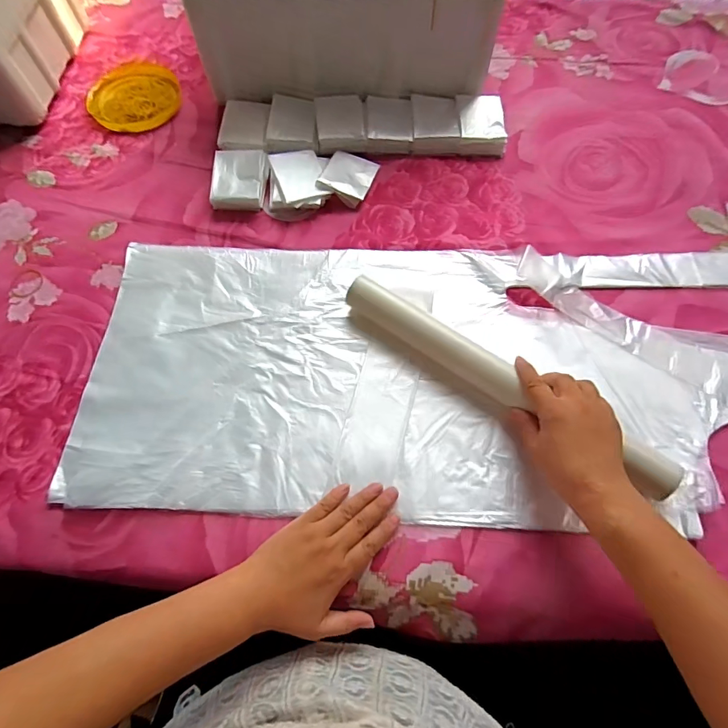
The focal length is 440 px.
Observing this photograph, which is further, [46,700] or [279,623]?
[279,623]

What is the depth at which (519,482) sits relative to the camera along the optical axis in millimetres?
424

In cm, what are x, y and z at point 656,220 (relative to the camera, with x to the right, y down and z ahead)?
(36.1, -17.8, 54.4)

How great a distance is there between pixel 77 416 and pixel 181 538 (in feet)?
0.58

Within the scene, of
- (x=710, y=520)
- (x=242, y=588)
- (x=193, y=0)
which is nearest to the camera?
(x=242, y=588)

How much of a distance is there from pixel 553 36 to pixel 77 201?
2.485ft

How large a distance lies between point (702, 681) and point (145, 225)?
2.274ft

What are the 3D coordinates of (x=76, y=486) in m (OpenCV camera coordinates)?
(-0.280, 0.119, 0.429)

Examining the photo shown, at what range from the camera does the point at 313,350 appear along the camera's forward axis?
19.25 inches

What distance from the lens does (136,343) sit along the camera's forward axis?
491mm

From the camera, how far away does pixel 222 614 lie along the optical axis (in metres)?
0.34

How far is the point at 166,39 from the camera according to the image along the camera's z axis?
71.8cm

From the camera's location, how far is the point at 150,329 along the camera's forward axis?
49.7 centimetres

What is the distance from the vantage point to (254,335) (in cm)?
49.5

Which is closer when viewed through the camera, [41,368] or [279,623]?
[279,623]

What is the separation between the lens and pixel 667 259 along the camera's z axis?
0.52 m

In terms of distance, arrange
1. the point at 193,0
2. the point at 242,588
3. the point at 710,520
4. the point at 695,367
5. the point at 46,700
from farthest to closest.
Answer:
1. the point at 193,0
2. the point at 695,367
3. the point at 710,520
4. the point at 242,588
5. the point at 46,700

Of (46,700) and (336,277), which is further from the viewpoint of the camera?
(336,277)

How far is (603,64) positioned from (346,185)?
0.46m

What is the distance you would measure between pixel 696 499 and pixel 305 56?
66.6cm

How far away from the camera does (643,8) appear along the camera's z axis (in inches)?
28.45

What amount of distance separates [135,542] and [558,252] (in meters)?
0.55

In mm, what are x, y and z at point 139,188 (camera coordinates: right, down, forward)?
(-303, -237, 594)
